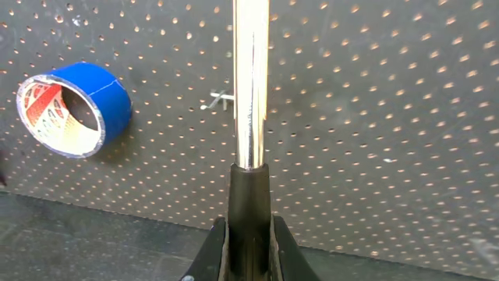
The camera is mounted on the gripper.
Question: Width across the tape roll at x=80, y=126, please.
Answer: about 10.4cm

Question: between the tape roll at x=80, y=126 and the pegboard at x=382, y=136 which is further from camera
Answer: the tape roll

